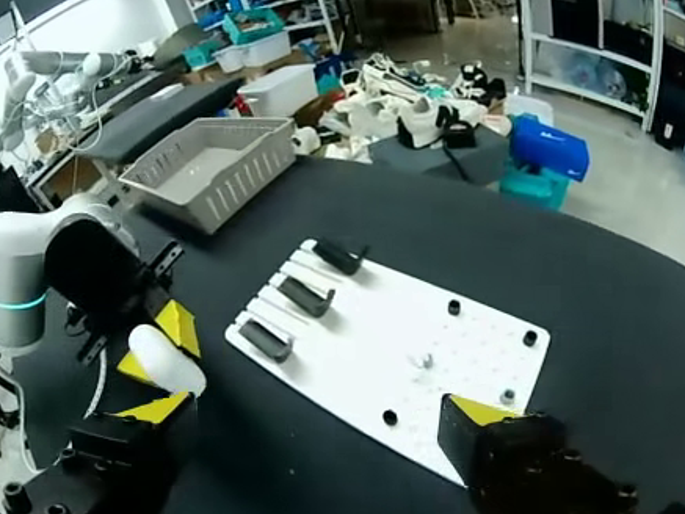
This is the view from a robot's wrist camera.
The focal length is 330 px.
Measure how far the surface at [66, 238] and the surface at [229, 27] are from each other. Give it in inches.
102.6
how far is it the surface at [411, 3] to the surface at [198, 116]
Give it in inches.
172.5
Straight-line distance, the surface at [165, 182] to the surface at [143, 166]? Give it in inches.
2.7
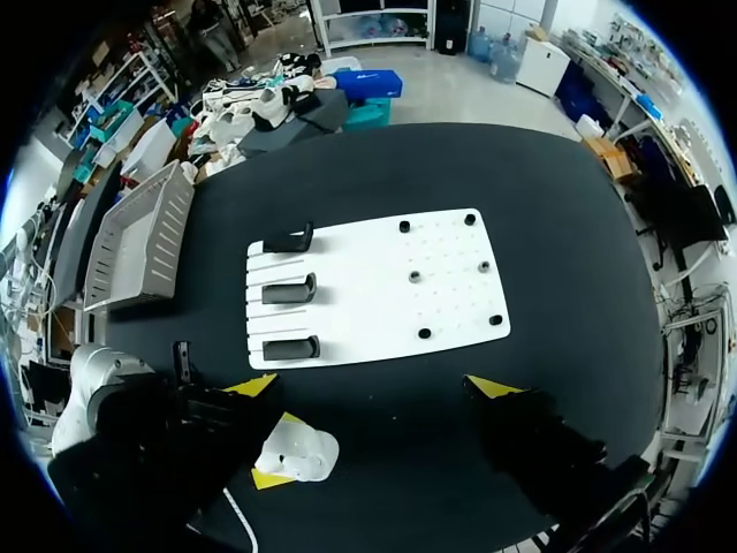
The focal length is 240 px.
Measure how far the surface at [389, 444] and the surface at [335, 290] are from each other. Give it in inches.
7.1
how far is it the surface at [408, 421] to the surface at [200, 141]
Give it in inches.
45.5
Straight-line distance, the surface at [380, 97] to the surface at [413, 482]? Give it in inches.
55.8
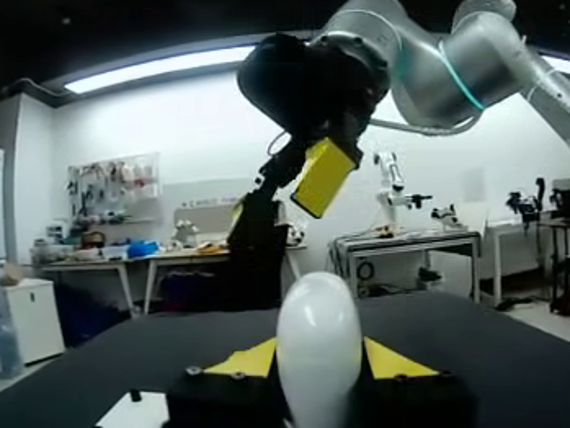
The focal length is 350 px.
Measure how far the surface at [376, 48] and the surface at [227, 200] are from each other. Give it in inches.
115.7
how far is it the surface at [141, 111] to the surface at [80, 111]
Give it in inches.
35.3
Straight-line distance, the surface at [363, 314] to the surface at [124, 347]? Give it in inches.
16.2
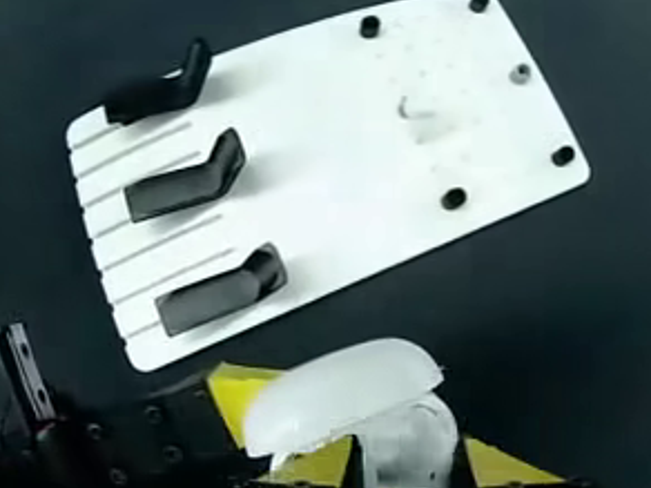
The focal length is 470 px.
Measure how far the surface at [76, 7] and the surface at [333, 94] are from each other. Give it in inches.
8.6
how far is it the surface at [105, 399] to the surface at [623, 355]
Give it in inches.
12.7
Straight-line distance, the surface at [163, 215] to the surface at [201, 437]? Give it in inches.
5.8
